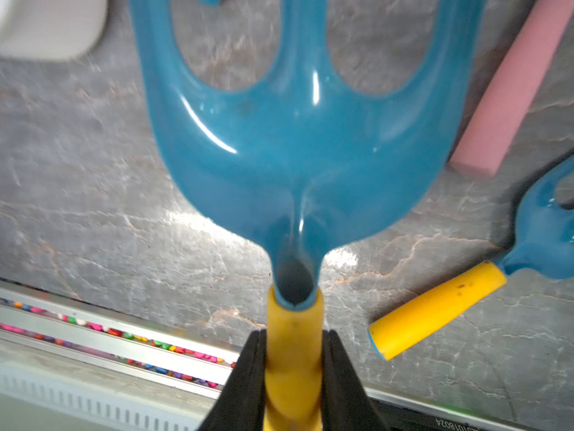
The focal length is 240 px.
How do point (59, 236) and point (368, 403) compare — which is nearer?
point (368, 403)

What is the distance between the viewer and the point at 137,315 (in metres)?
0.229

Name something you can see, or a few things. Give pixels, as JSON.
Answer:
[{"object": "rake", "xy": [301, 149]}]

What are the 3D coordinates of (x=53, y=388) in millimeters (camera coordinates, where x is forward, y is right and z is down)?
(264, -249, 172)

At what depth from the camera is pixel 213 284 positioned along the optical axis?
0.211 metres

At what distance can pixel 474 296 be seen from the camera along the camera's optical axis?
0.167 metres

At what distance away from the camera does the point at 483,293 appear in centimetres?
16.7

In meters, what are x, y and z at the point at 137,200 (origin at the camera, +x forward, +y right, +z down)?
(0.199, -0.123, -0.011)

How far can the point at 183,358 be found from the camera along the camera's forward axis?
23.5cm

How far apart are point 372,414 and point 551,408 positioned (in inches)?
10.84

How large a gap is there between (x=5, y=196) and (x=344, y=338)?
0.317m

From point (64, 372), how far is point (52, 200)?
174 millimetres

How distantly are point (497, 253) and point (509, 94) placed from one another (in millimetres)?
105

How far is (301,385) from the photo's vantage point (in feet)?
0.243

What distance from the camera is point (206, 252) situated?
0.669ft

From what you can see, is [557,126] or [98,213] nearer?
[557,126]

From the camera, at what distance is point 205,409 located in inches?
9.65
